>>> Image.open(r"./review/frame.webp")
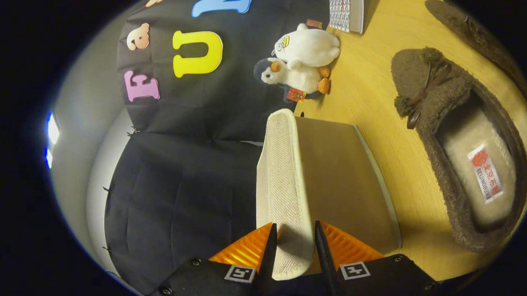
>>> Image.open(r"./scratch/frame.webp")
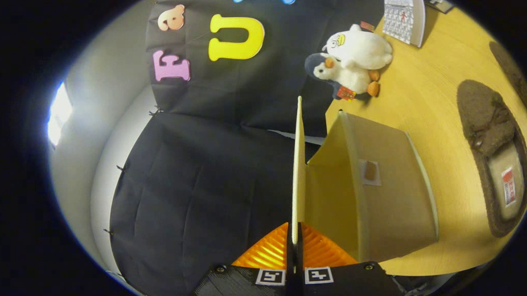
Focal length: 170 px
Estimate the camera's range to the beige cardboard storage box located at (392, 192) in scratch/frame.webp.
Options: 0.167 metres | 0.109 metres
0.167 metres
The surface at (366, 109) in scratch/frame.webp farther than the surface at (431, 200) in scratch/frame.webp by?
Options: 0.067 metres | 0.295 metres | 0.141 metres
0.295 metres
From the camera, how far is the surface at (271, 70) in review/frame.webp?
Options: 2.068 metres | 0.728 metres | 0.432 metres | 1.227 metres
0.432 metres
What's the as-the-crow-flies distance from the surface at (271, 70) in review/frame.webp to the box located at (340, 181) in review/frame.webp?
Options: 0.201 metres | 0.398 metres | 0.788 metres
0.398 metres
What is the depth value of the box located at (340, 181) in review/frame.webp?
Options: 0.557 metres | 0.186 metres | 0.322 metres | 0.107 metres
0.186 metres
